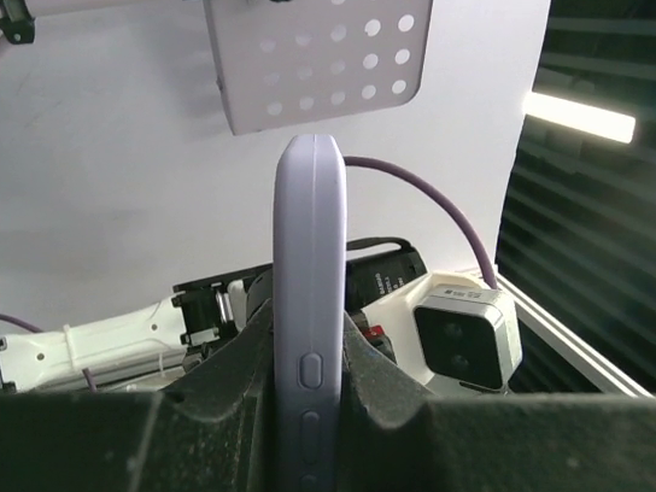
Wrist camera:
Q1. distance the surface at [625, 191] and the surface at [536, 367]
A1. 1359 mm

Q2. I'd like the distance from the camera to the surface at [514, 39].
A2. 745 mm

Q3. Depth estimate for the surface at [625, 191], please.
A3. 2222 mm

